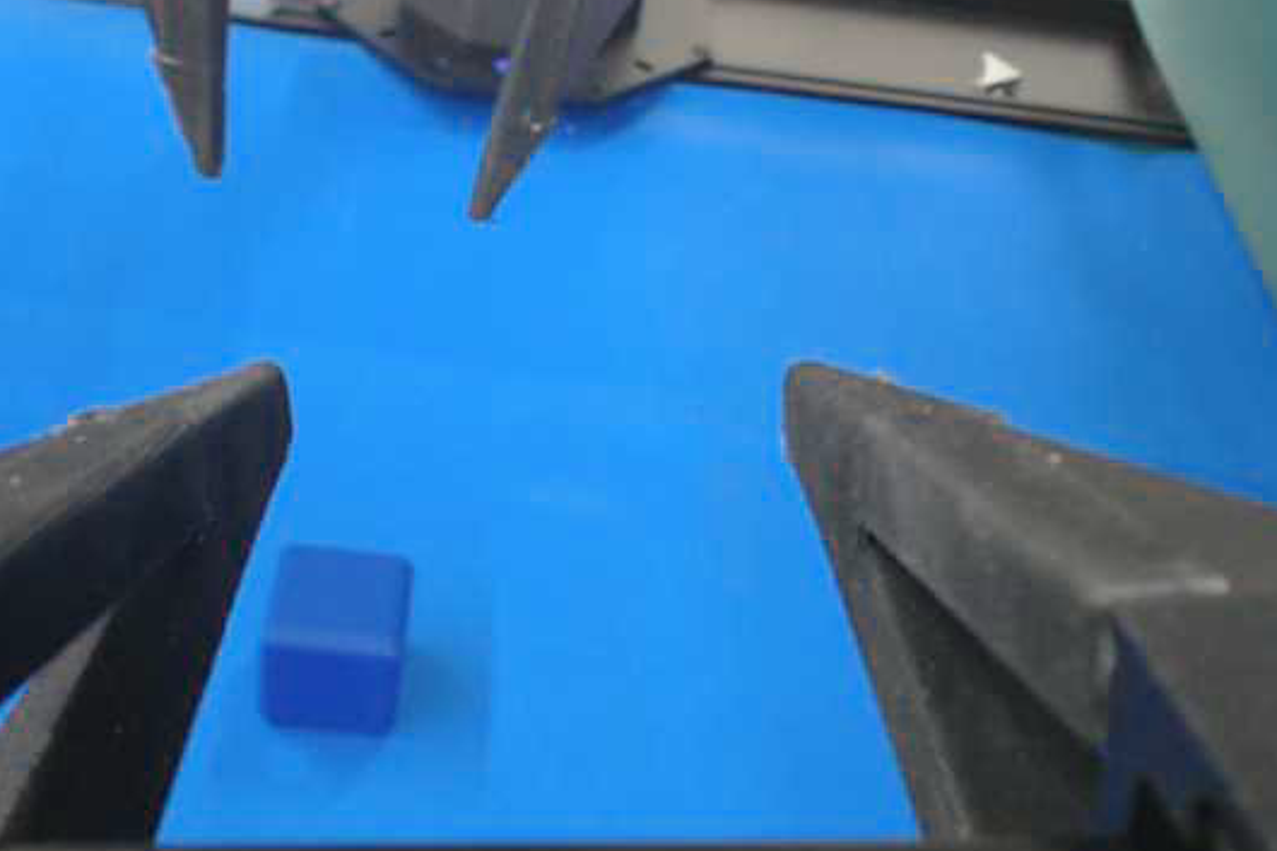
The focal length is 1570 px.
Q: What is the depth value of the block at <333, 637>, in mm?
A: 426
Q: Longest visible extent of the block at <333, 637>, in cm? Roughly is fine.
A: 5
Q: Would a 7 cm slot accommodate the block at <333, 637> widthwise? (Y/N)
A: Y.
